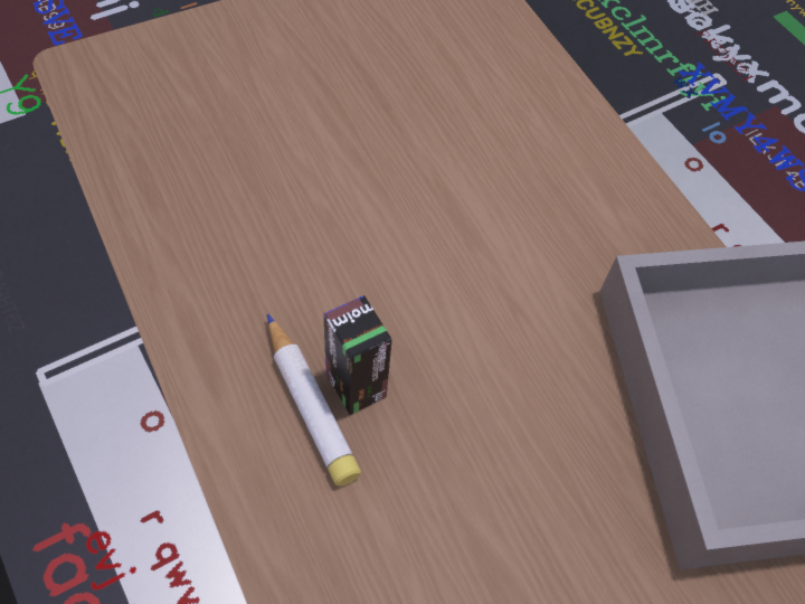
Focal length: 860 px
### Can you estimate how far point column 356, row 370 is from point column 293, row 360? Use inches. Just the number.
1.8

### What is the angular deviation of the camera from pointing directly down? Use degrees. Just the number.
31

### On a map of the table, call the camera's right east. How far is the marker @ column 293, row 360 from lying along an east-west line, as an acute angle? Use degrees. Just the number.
63

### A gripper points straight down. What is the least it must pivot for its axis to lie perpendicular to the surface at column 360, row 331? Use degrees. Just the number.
0

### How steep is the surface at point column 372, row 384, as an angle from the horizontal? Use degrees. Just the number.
90

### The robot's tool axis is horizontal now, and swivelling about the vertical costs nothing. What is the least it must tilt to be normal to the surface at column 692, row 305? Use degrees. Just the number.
90

